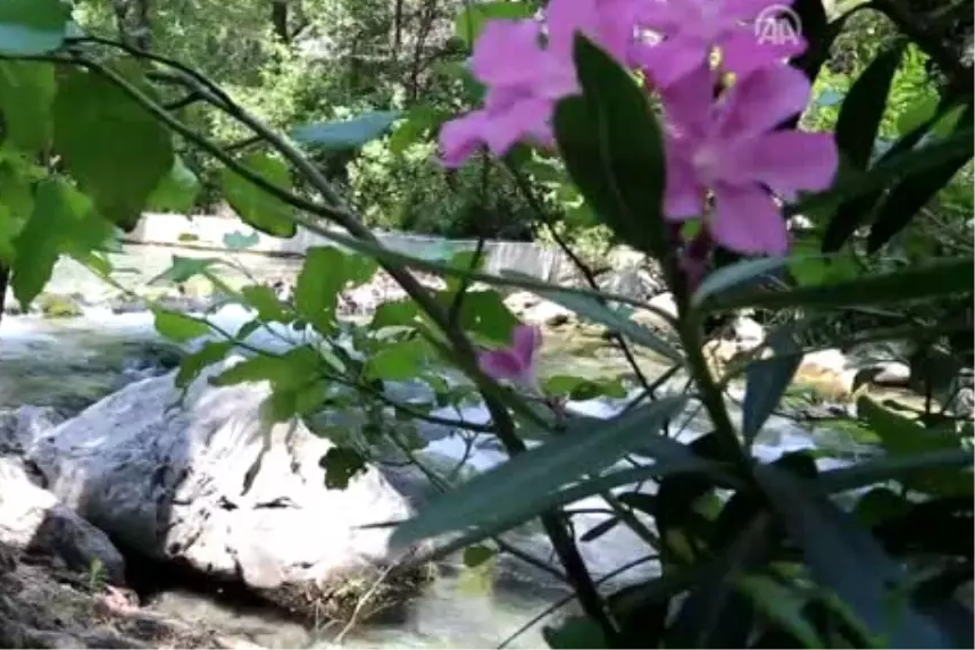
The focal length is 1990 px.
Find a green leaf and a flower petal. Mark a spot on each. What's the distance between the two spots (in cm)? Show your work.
Green leaf: pixel (536, 477), depth ≈ 51.9 cm
Flower petal: pixel (596, 10), depth ≈ 52.3 cm
Gap across the image ≈ 12.3 cm
Depth gap = 52.3 - 51.9 = 0.4 cm
Total distance = sqrt(gap across the image^2 + depth gap^2) = sqrt(12.3^2 + 0.4^2) = 12.3 cm
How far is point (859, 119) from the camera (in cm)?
74.9
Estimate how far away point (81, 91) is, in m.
0.72
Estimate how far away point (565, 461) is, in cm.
52.6
